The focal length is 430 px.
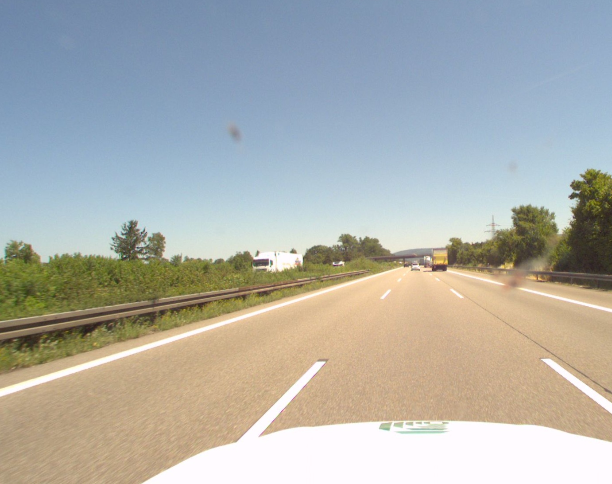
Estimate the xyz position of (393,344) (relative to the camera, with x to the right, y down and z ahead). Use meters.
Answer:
(1.67, 1.90, 7.87)

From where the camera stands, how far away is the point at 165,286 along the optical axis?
12659mm

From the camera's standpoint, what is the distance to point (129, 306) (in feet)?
36.0

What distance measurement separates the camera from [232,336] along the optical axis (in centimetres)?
982

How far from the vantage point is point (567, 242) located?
30847mm

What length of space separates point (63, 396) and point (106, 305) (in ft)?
15.5

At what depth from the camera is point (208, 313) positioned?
13.5 m

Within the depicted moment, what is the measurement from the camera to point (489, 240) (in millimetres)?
72931

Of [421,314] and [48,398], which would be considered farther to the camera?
[421,314]

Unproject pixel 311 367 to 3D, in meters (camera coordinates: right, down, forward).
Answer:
(0.12, 1.83, 6.43)

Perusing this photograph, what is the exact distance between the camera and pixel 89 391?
6.06 meters

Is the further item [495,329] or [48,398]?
[495,329]

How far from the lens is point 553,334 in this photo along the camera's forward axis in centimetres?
773

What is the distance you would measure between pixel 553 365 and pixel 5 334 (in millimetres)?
8536

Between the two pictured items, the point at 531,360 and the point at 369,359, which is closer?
the point at 531,360

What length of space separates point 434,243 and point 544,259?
32.9 m

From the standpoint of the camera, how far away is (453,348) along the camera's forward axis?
7.15m

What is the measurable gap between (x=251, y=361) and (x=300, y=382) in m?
1.73

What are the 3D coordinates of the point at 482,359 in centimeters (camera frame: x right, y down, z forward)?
(274, 181, 620)

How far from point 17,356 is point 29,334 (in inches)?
30.1

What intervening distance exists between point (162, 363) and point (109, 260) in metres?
46.4

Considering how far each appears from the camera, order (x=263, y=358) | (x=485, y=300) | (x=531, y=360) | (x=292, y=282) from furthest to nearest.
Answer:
(x=292, y=282), (x=485, y=300), (x=263, y=358), (x=531, y=360)

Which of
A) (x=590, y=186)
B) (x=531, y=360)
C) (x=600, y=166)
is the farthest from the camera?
(x=590, y=186)
